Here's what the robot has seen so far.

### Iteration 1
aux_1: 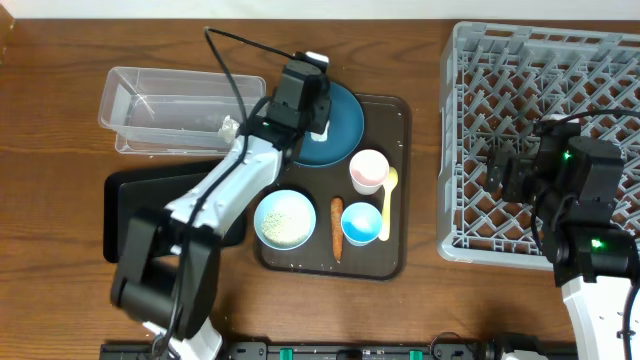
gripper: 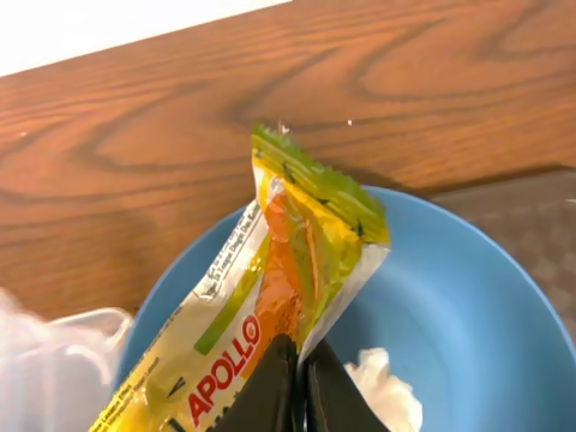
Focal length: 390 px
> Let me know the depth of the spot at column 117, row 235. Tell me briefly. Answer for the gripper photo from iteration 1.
I'd say 26.2cm.

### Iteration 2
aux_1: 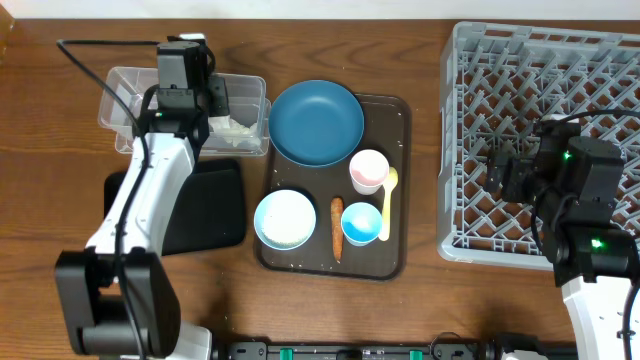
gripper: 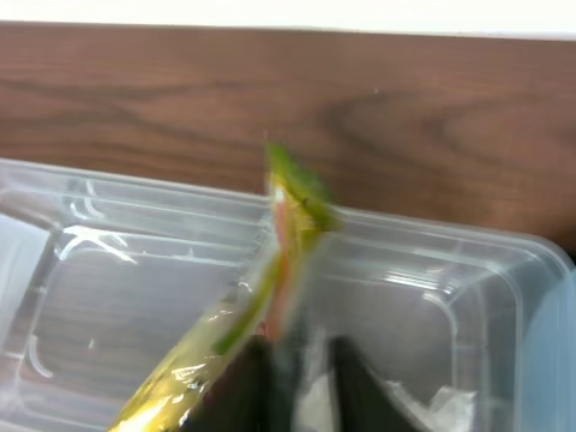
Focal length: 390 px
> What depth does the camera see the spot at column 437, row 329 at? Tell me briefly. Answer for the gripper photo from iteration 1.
Maybe 21.6cm.
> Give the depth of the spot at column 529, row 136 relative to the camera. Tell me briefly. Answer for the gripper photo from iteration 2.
It's roughly 30.6cm from the lens.
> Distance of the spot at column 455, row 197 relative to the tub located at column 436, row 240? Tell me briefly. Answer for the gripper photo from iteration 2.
4.1cm or so.
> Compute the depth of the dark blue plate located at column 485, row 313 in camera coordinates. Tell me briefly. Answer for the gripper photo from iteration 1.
The depth is 19.8cm.
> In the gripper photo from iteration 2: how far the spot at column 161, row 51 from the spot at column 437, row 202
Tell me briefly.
About 29.0cm.
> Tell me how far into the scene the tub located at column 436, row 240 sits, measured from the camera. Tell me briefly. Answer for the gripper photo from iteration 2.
27.8cm.
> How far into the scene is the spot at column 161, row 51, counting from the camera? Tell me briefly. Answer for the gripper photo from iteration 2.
That's 37.6cm.
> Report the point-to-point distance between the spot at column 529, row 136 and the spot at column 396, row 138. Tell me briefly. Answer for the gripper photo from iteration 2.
Close to 10.5cm.
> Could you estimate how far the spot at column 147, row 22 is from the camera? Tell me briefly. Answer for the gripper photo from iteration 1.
I'd estimate 32.1cm.
